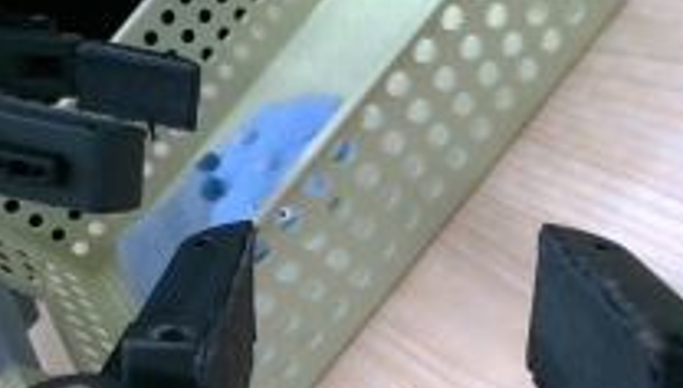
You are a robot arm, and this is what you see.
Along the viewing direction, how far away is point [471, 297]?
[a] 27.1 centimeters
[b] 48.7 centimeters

a

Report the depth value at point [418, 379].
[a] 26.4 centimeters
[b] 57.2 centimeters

a

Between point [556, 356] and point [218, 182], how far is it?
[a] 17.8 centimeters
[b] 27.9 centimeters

b

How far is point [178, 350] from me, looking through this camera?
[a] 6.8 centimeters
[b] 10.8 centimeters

a

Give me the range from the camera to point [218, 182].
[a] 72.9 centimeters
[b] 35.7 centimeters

b

